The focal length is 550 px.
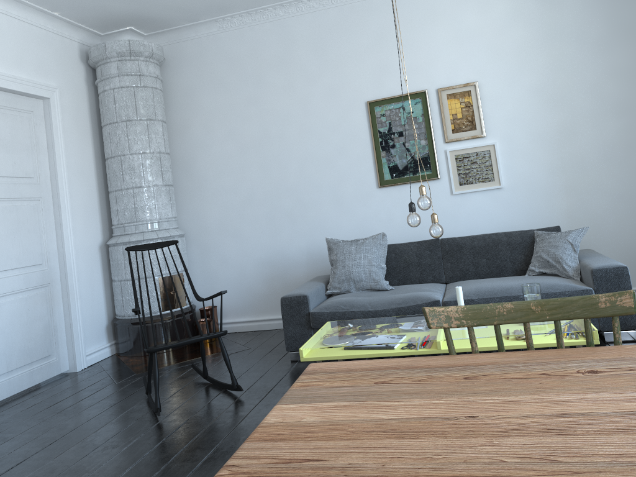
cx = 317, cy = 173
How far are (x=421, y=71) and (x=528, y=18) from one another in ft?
3.32

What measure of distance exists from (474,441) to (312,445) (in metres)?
0.26

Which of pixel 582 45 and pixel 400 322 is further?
pixel 400 322

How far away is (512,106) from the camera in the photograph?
4783 mm

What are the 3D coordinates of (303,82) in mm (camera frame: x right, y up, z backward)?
(-141, 879, -5284)

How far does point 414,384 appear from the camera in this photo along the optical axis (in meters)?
1.11

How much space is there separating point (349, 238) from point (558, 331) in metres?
3.88

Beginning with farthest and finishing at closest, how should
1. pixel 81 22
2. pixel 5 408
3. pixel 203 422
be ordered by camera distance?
pixel 81 22, pixel 5 408, pixel 203 422

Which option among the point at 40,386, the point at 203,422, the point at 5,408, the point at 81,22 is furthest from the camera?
the point at 81,22

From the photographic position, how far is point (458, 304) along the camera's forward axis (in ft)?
9.85

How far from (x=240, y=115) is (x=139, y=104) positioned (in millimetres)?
961

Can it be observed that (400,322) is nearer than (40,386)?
No

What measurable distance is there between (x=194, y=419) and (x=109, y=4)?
3.51 metres

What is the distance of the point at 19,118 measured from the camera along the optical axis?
4489mm

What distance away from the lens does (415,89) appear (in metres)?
5.01

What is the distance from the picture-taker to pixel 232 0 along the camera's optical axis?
5.04 m

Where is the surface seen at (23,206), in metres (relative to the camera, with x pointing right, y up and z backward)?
(-2.37, -0.27, -4.40)

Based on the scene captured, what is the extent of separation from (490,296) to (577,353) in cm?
263

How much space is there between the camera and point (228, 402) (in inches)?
131

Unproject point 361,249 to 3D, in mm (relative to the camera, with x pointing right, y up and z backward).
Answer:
(358, -627, -4469)

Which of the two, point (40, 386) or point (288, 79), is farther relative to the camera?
point (288, 79)

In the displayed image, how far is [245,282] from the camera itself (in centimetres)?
538

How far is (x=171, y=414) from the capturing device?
3242 millimetres
